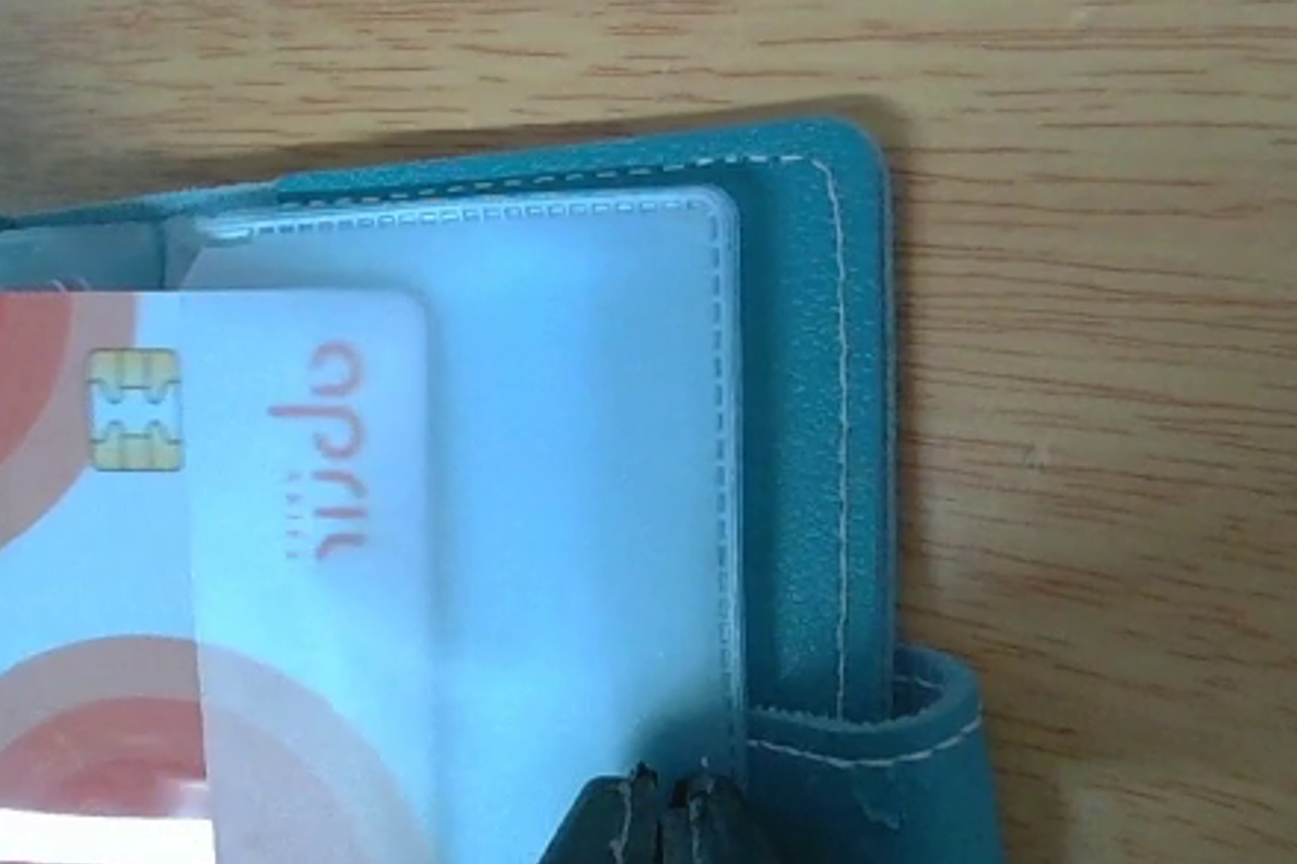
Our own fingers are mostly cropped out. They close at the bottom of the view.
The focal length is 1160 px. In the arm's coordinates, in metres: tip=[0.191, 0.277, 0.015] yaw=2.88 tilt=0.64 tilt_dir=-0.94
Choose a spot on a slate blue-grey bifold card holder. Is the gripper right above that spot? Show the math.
Slate blue-grey bifold card holder: pixel (856, 726)
Spot straight below the gripper: (714, 804)
Error right in the image ≈ 0.017 m
Error up in the image ≈ 0.013 m
Image right, in the arm's axes = (cos(yaw), sin(yaw)) = (cos(2.88), sin(2.88)) = (-0.966, 0.259)
Image up, in the arm's axes = (-sin(yaw), cos(yaw)) = (-0.259, -0.966)
Move = error right × image right + error up × image up = 0.017 × (-0.966, 0.259) + 0.013 × (-0.259, -0.966) = (-0.020, -0.008) m
Target = tip + move = (0.191, 0.277) + (-0.020, -0.008) = (0.171, 0.269) m
Length of the move = √((-0.020)² + (-0.008)²) = 0.022 m
Lined up (within 0.02 m)? 0.022 ≥ 0.02, so no
